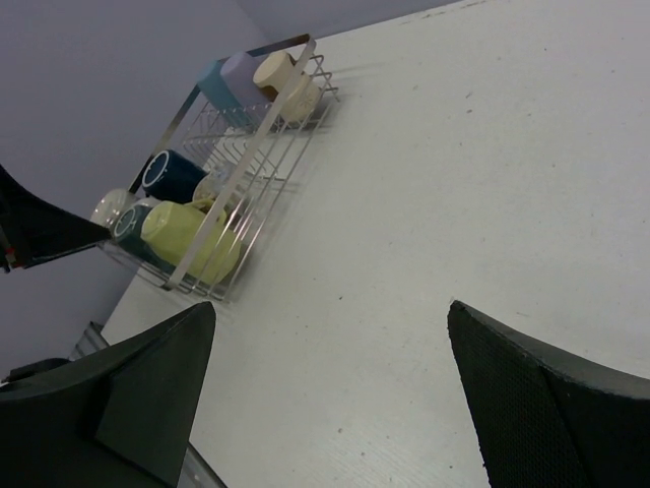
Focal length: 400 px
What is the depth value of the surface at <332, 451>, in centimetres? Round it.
37
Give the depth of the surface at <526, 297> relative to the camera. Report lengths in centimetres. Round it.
33
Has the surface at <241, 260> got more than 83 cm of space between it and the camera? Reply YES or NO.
NO
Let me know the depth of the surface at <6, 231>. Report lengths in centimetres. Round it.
36
